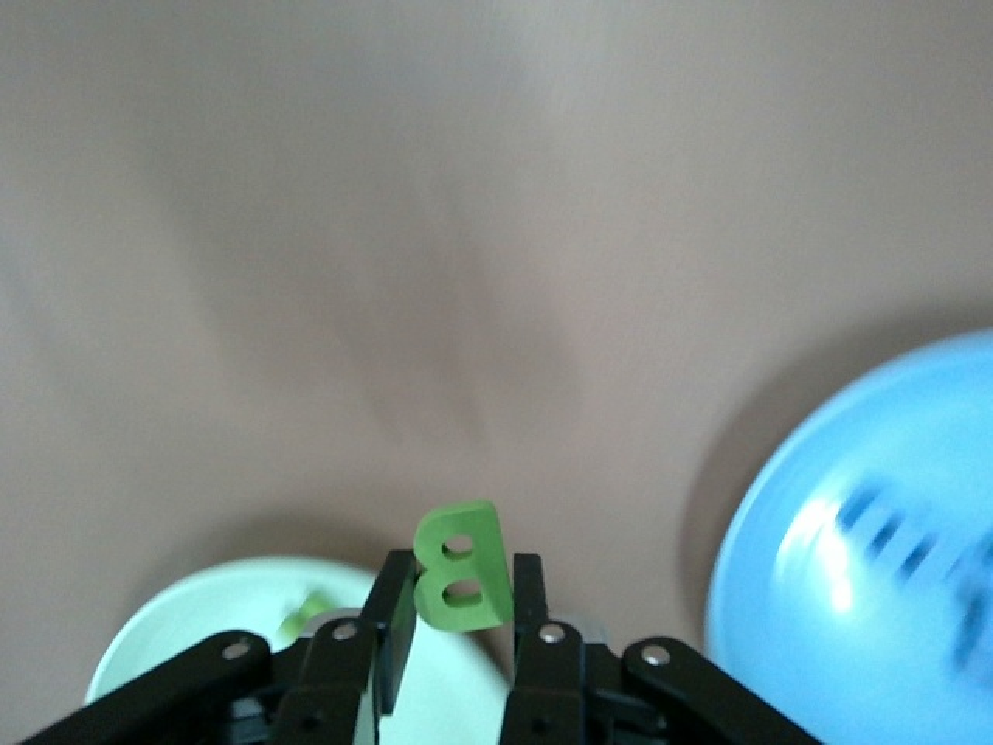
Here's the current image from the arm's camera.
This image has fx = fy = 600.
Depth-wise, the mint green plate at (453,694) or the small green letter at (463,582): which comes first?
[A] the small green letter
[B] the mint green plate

A

